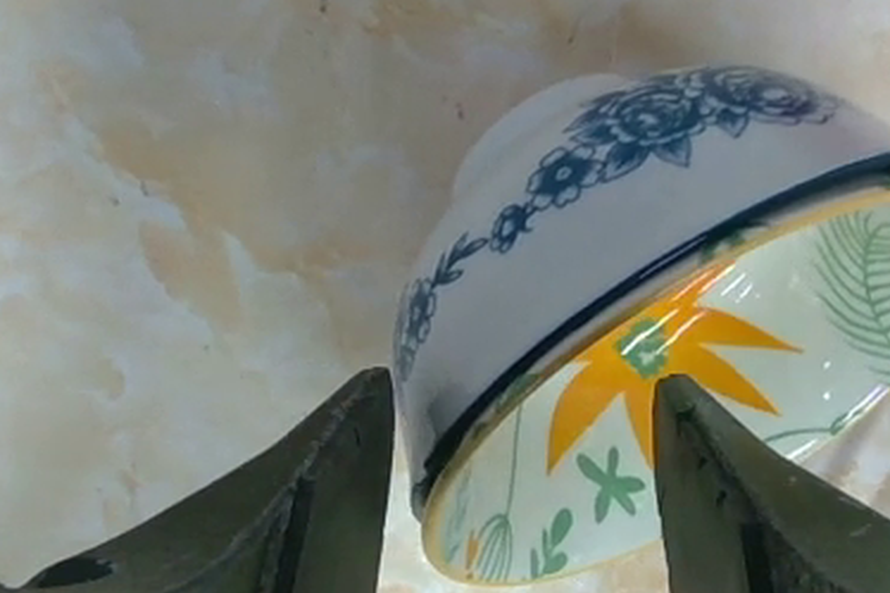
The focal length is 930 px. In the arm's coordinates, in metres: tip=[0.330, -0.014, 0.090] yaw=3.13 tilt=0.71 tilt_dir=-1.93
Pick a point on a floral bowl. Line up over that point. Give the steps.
Floral bowl: at (726, 229)
Where the gripper would land: (437, 297)
Error right in the picture ≈ 0.022 m
Error up in the picture ≈ 0.030 m
Picture right, in the arm's axes = (cos(yaw), sin(yaw)) = (cos(3.13), sin(3.13)) = (-1.000, 0.012)
Picture up, in the arm's axes = (-sin(yaw), cos(yaw)) = (-0.012, -1.000)
Move = error right * picture right + error up * picture up = 0.022 * (-1.000, 0.012) + 0.030 * (-0.012, -1.000) = (-0.022, -0.030) m
Goal = tip + move = (0.330, -0.014) + (-0.022, -0.030) = (0.308, -0.044) m
Length of the move = sqrt((-0.022)^2 + (-0.030)^2) = 0.037 m
Lined up already (within 0.02 m)? 0.037 >= 0.02, so no
